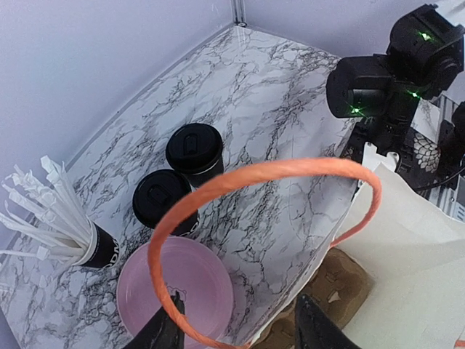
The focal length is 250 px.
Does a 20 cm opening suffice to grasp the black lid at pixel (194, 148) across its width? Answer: Yes
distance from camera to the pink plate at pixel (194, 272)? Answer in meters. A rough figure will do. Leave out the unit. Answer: 0.38
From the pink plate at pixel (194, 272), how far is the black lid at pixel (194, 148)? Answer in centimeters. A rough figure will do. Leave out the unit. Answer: 20
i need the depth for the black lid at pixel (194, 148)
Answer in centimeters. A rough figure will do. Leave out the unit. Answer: 35
